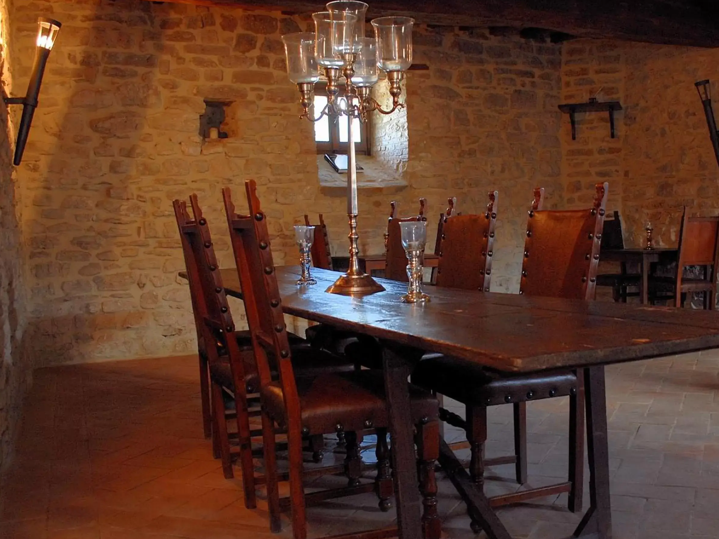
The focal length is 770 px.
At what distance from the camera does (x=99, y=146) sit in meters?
5.74

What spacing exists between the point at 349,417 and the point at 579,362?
2.53 ft

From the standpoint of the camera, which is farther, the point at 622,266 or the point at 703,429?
the point at 622,266

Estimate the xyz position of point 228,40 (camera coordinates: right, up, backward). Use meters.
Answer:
(-1.03, 1.81, -6.15)

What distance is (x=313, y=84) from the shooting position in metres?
3.14

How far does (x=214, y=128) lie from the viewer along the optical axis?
6209 mm

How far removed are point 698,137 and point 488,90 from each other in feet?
6.26

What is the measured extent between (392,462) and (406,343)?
1.22 feet

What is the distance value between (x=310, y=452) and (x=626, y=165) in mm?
5192

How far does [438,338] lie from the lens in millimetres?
1640

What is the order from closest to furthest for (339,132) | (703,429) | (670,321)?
1. (670,321)
2. (703,429)
3. (339,132)

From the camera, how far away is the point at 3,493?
2.85m

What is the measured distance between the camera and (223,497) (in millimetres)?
2783

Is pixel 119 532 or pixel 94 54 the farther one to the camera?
pixel 94 54

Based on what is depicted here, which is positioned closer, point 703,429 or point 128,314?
point 703,429

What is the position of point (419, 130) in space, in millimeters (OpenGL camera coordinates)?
(544, 1249, -6920)

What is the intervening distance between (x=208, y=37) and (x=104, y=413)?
128 inches

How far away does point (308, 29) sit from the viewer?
6367 mm

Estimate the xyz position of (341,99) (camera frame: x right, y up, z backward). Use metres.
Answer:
(-0.13, 1.27, -5.79)

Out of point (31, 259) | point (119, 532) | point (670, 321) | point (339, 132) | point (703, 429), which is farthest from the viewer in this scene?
point (339, 132)

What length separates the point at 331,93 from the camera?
278cm

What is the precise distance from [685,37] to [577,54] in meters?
1.41

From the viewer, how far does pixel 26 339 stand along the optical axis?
16.2 feet
